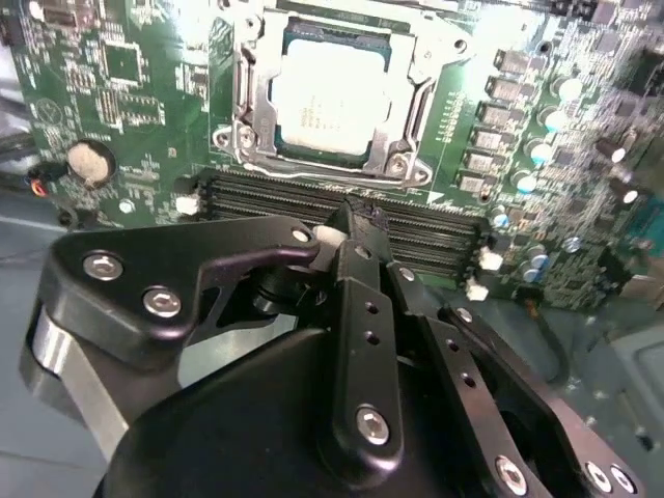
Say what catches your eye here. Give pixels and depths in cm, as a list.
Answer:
- cpu (330, 95): 16.8 cm

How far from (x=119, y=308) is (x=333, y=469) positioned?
0.134 feet

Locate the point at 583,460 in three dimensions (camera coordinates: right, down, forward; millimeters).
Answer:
(49, 42, 79)

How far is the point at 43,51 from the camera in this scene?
17.8 centimetres

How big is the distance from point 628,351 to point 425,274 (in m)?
0.093

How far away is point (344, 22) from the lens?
157 mm

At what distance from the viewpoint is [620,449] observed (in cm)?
15.5

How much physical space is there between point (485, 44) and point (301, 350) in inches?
5.60

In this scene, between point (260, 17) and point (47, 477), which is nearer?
point (47, 477)

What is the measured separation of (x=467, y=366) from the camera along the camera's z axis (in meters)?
0.088

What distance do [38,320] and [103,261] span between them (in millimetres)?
15

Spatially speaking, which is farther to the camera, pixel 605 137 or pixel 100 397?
pixel 605 137

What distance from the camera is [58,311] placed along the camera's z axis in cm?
6.6

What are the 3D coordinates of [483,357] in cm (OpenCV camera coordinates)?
(3.9, 2.8, 10.4)

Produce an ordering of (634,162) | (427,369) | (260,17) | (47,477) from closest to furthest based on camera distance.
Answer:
(427,369), (47,477), (260,17), (634,162)

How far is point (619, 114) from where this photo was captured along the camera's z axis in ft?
0.547

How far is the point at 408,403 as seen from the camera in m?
0.080

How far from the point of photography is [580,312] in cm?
22.6
